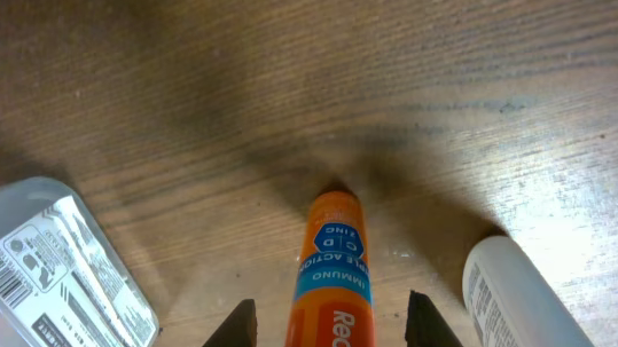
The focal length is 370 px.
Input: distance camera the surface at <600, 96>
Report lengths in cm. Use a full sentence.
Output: From where the picture was taken, the surface at <600, 96> is about 15.3 cm away.
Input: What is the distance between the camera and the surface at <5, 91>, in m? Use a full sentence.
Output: The camera sees the surface at <5, 91> at a depth of 0.172 m.
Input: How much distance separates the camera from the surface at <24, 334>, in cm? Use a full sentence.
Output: The surface at <24, 334> appears at a camera distance of 13.7 cm.
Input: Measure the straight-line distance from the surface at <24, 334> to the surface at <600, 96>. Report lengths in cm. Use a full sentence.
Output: From the surface at <24, 334> to the surface at <600, 96> it is 24.6 cm.
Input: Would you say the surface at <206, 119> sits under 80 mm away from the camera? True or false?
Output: False
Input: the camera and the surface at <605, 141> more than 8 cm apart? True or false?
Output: True
